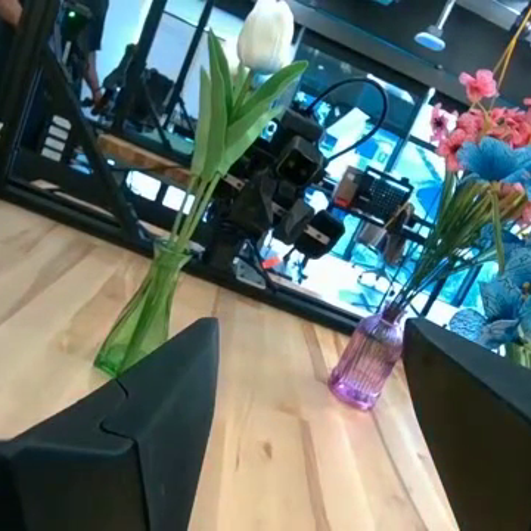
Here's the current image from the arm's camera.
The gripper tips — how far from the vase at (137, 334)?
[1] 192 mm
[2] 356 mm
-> [2]
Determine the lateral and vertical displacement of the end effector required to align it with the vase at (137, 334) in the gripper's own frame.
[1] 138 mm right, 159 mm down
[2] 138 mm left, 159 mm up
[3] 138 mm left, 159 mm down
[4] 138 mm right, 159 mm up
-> [3]
